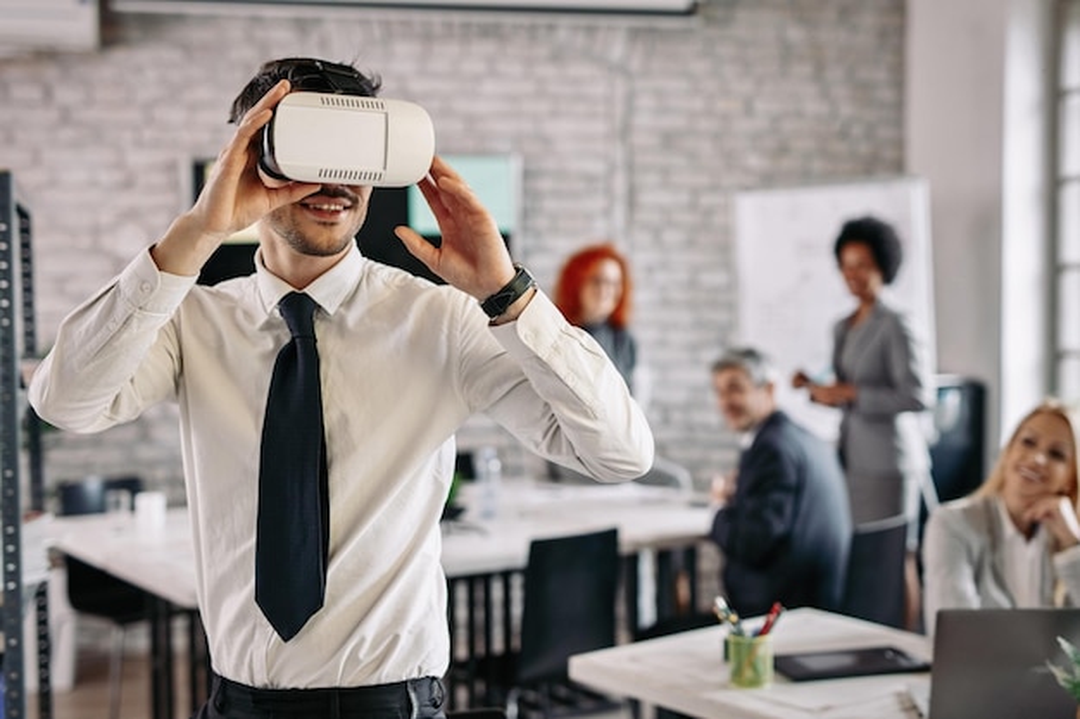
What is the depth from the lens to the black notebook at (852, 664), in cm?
252.3
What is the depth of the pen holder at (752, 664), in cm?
241.4
